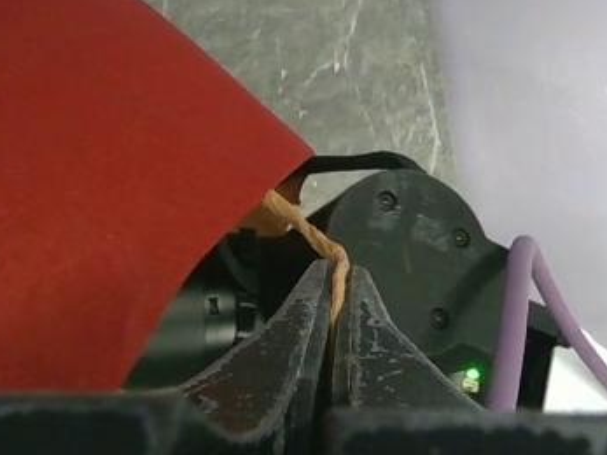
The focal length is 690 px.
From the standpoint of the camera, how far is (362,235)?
0.202 metres

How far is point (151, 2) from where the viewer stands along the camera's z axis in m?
0.522

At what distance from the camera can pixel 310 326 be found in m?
0.106

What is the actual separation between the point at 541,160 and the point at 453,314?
2.180ft

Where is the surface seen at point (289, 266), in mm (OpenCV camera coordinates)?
(-4, 12, 214)

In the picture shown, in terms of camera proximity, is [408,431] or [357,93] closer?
[408,431]

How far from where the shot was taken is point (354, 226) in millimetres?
201

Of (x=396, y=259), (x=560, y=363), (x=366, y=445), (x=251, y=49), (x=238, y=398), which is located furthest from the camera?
(x=251, y=49)

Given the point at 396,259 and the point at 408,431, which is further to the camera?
the point at 396,259

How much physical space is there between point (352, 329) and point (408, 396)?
2.6cm

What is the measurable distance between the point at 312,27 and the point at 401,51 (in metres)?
0.149

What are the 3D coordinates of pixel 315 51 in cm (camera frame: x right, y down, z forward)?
(1.3, -17.0, 65.6)

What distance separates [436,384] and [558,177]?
2.587 feet

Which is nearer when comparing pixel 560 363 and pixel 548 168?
pixel 560 363

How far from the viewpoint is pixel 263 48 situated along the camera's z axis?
1.989ft

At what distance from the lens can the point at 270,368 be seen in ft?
0.298

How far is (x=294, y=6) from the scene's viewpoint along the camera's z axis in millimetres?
636

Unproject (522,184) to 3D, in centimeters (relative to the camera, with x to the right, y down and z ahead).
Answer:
(27.7, -5.4, 84.3)

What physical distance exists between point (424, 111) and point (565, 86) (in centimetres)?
16.9

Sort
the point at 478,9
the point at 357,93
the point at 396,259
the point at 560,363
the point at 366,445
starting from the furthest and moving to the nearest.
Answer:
1. the point at 478,9
2. the point at 357,93
3. the point at 560,363
4. the point at 396,259
5. the point at 366,445

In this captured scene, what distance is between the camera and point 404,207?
0.209m

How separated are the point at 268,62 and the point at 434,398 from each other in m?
0.560

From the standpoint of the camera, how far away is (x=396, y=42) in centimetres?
75.4
